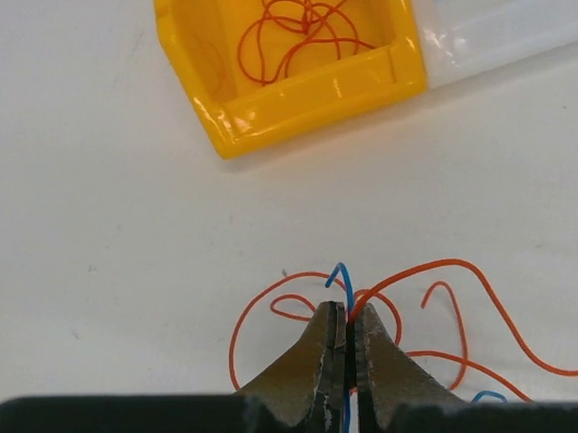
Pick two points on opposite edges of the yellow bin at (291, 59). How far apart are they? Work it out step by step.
Actual size ≈ 12.2 cm
Edges: (179, 76), (415, 26)
Size in pixels = √((415 - 179)² + (76 - 26)²) = 241 px
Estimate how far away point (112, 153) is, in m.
0.317
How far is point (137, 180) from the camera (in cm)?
30.6
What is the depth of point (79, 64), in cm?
35.0
